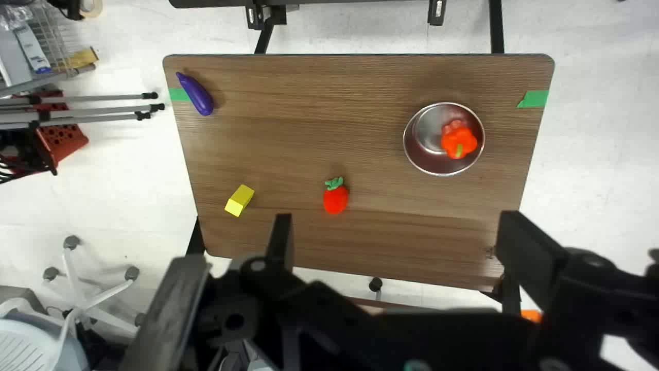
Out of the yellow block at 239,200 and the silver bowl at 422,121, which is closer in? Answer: silver bowl
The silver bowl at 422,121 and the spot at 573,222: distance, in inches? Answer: 42.9
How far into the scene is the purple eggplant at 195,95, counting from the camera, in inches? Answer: 25.8
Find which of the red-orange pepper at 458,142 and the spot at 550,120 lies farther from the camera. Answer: spot at 550,120
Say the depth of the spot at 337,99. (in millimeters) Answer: 630
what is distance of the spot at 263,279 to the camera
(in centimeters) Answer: 10.8
